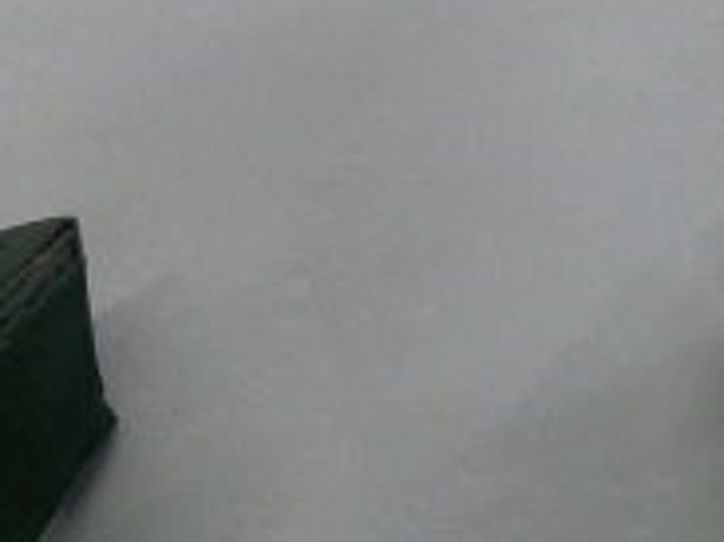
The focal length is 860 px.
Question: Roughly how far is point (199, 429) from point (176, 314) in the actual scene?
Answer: The distance is about 1.5 cm.

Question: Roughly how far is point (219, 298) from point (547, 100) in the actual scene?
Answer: The distance is about 5.4 cm.

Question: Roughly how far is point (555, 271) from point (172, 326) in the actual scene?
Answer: The distance is about 4.9 cm.

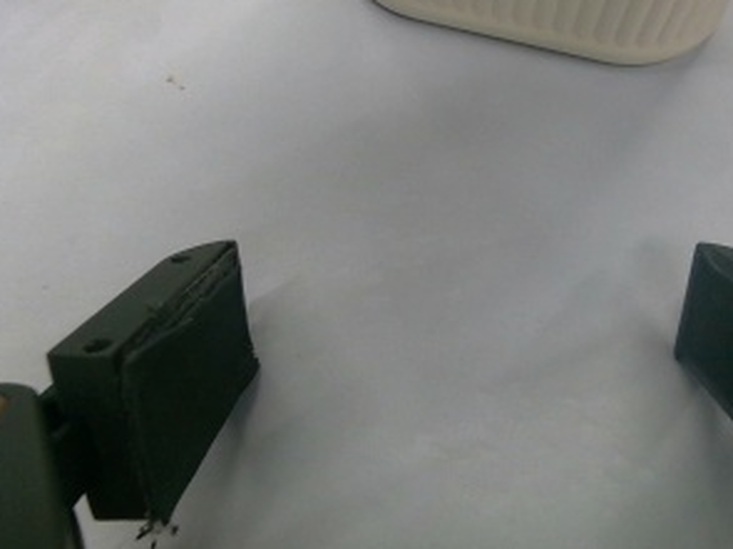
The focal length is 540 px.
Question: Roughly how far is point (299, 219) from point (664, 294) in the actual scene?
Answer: The distance is about 7.8 cm.

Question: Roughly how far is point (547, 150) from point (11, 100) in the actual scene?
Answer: The distance is about 12.7 cm.

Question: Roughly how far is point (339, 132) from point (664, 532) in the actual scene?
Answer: The distance is about 10.4 cm.

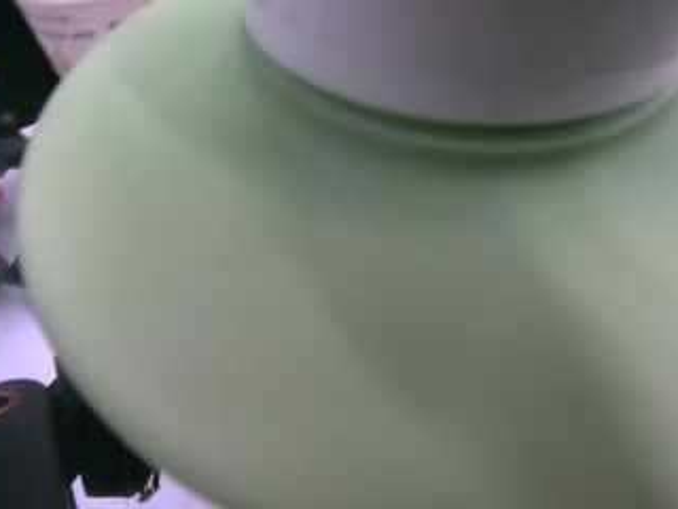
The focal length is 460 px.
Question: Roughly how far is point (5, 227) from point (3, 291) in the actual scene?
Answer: The distance is about 5.1 cm.

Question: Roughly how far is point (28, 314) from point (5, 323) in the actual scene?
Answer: The distance is about 1.3 cm.

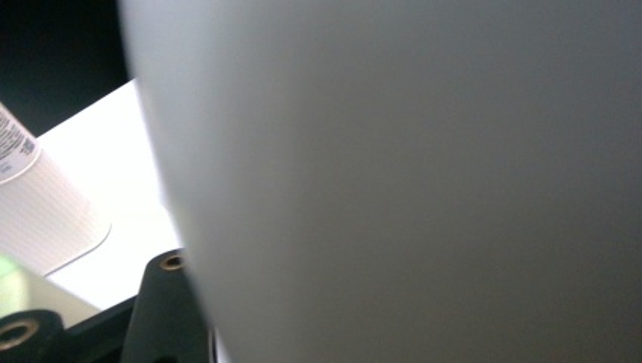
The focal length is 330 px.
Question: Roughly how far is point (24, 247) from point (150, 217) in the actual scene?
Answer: The distance is about 10.4 cm.

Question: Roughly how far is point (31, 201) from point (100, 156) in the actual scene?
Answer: The distance is about 15.5 cm.

